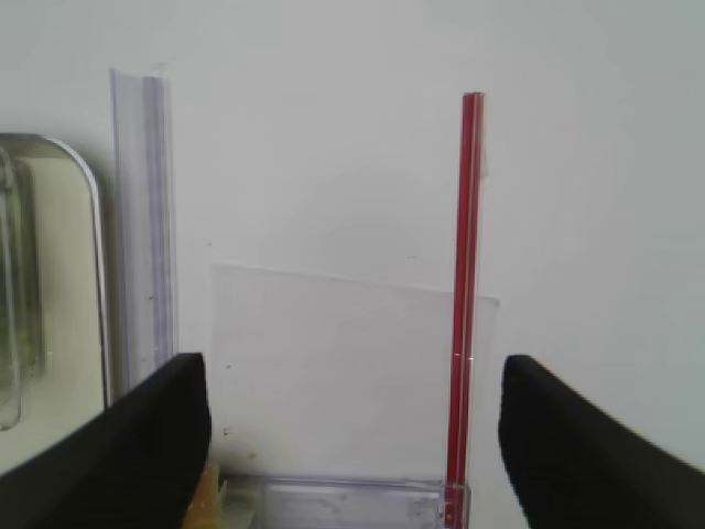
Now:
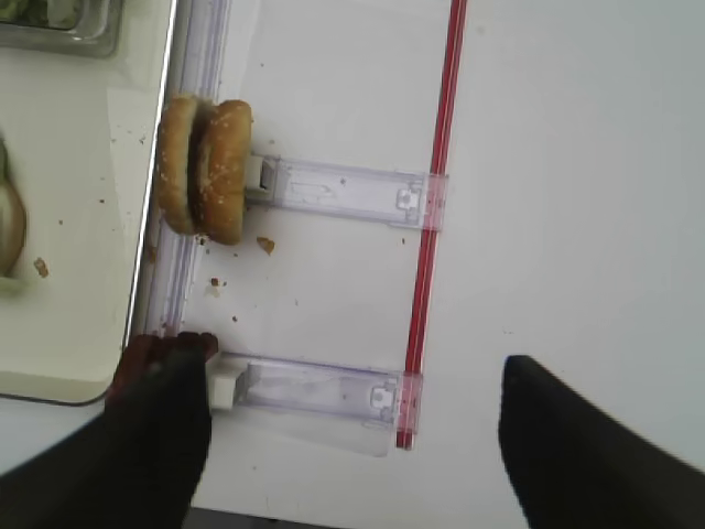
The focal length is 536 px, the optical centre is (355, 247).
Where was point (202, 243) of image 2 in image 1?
out of view
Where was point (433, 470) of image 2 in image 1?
out of view
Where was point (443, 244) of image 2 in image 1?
out of view
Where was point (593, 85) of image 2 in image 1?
[639, 361]
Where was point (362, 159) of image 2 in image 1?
[362, 469]
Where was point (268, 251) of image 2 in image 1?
out of view
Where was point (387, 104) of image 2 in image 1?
[385, 403]
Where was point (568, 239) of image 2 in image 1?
out of view
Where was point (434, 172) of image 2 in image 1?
[449, 477]
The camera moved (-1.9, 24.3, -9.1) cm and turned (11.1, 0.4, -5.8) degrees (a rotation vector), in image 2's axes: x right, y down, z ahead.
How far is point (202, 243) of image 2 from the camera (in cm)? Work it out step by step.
In image 1: out of view, so can't triangulate
Depth by eye ≈ 36.6 cm
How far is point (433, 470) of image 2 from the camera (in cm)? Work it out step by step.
In image 1: out of view, so can't triangulate
Depth by eye ≈ 35.6 cm
